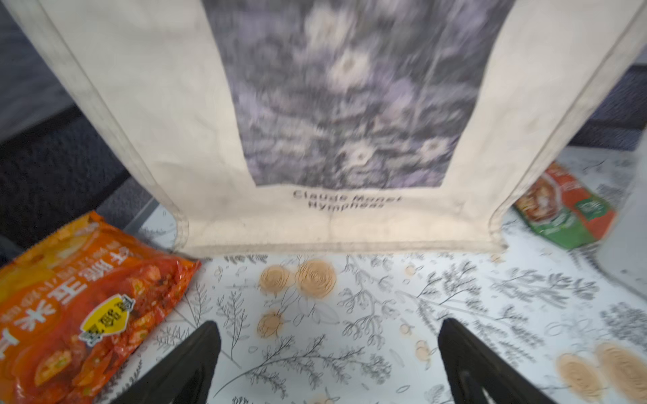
Between the spot at pixel (593, 107) and the spot at pixel (213, 270), the one that lies farther from the camera is the spot at pixel (213, 270).
Looking through the camera, the spot at pixel (81, 235) is about 21.0cm away.
Judging by eye, the spot at pixel (133, 270) is 18.6cm from the camera.
The image puts the spot at pixel (74, 119) at a depth of 23.8cm.
The spot at pixel (213, 270) and the spot at pixel (593, 107) are 33.3cm apart.
The spot at pixel (74, 119) and the spot at pixel (75, 54) are 17.7cm apart.
Depth-wise, of the spot at pixel (151, 206) and the spot at pixel (75, 54), the nearer is the spot at pixel (75, 54).
